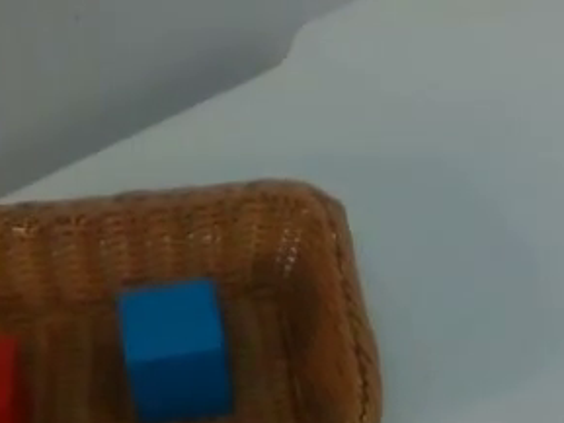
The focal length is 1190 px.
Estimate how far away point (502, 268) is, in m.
0.694
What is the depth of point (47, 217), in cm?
64.8
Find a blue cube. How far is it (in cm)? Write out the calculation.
Pixel: (168, 322)
Endpoints: (165, 285), (185, 420)
Span in pixels = sqrt((185 - 165)**2 + (420 - 285)**2) = 136 px
Real span ~ 6.9 cm
Distance = focal length * real span / span in pixels = 1190 * 6.9 / 136 = 60.4 cm
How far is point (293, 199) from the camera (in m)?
0.641
